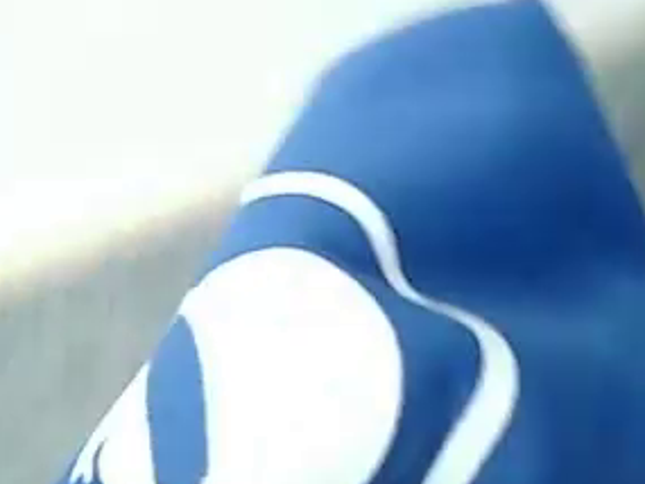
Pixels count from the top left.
depth of the spot at pixel (333, 30):
39 centimeters.
depth to the spot at pixel (127, 258):
47 centimeters.
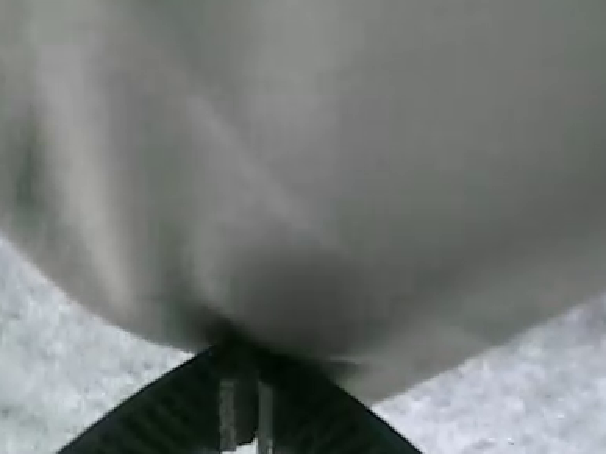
depth of the olive shirt at (305, 106):
10 centimeters.
depth to the spot at pixel (434, 255):
11 centimeters.
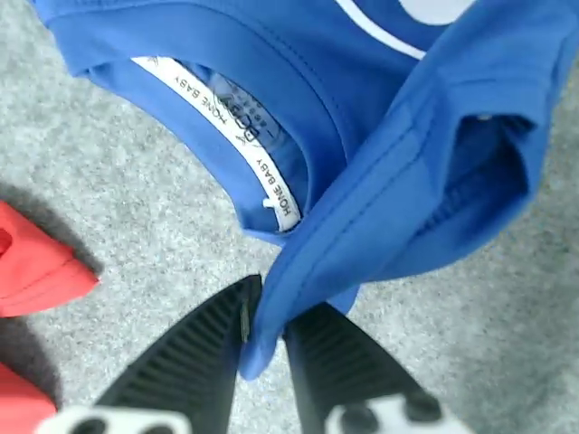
depth of the neck label at (245, 146):
16 centimeters.
depth to the spot at pixel (323, 21):
15 centimeters.
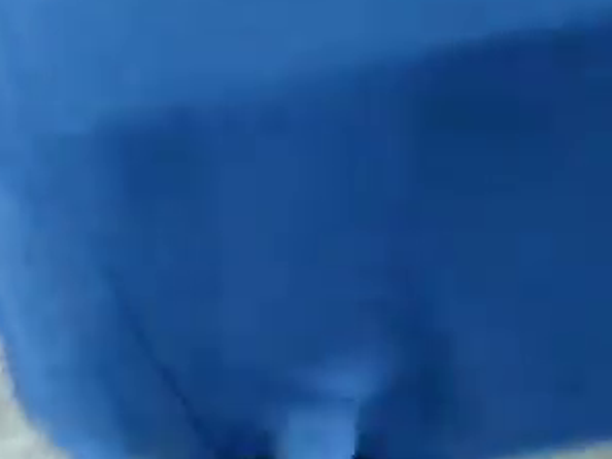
depth of the blue shirt at (446, 145):
13 centimeters.
depth to the spot at pixel (365, 184):
13 centimeters.
